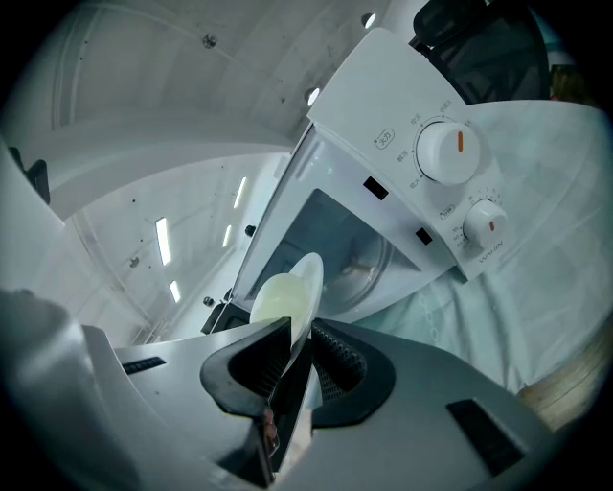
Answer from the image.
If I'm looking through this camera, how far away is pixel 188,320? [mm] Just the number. 3449
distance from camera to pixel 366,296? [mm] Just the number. 225
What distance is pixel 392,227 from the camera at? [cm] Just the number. 13.1
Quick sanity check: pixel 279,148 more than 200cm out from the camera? Yes.
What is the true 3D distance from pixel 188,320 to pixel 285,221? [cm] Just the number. 536.9
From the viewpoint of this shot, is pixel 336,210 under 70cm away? Yes.
